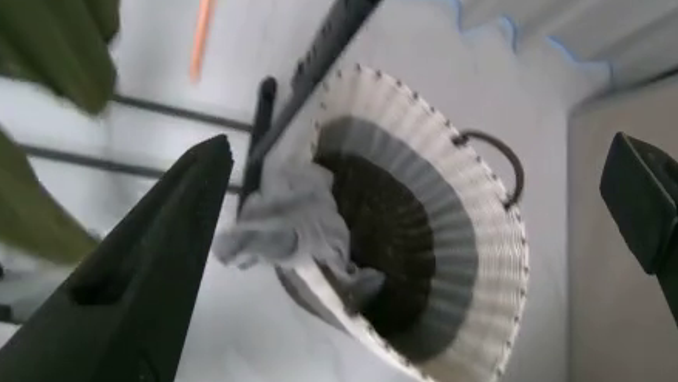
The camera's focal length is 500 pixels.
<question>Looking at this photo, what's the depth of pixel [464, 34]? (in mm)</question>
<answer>1380 mm.</answer>
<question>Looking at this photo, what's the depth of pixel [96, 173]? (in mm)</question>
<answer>1045 mm.</answer>
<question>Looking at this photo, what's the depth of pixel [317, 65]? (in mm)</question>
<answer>616 mm.</answer>
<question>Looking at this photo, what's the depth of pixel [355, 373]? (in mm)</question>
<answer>1135 mm.</answer>
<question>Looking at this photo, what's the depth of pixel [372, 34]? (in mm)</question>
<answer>1290 mm.</answer>
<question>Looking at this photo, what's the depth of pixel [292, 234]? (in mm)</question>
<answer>601 mm.</answer>
